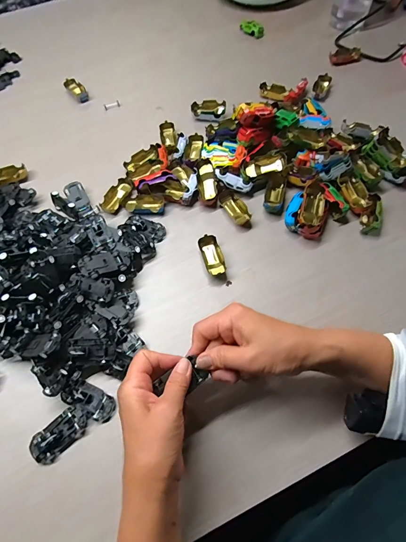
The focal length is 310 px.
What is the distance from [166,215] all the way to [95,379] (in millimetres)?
257

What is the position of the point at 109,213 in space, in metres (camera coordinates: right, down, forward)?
(-0.147, -0.091, 0.488)

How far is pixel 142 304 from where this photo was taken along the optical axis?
0.419m

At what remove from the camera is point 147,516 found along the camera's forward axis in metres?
0.235

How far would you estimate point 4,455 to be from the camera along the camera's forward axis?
34.0 cm

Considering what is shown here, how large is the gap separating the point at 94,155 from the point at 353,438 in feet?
1.873

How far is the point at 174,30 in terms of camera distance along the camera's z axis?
75.2 centimetres

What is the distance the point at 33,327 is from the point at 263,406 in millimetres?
287

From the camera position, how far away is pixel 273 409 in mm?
352

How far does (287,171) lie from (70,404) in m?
0.446

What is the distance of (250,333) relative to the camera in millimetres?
291

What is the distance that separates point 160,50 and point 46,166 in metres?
0.388

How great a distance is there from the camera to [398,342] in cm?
29.8

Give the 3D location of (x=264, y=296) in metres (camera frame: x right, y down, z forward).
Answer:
(0.083, 0.034, 0.415)

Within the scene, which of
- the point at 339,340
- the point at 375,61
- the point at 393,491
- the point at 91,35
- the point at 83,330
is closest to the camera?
the point at 393,491

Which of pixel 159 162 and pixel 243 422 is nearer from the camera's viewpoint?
pixel 243 422

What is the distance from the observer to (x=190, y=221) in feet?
1.581

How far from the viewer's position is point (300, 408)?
1.136 ft

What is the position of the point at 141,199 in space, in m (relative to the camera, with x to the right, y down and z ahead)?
(-0.099, -0.114, 0.493)

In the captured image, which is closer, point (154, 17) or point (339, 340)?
point (339, 340)

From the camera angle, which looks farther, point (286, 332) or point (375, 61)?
point (375, 61)

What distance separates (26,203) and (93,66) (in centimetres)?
39.1

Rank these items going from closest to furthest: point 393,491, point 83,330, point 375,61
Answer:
point 393,491
point 83,330
point 375,61
